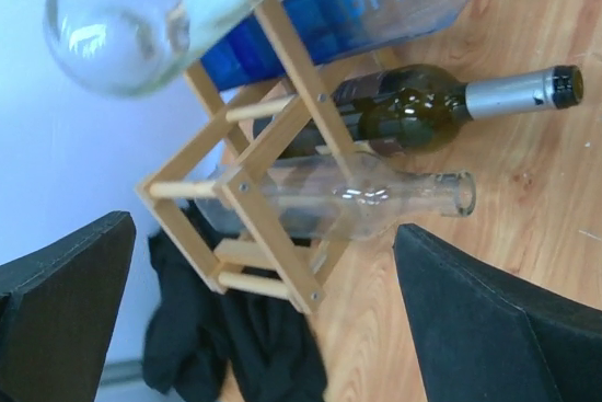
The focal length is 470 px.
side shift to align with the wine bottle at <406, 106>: Right 10.6 centimetres.
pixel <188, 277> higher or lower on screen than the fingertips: Lower.
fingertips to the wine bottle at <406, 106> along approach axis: 19.3 centimetres.
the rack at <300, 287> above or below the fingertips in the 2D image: Below.
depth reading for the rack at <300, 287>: 34.0 centimetres.
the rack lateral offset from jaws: Right 2.4 centimetres.
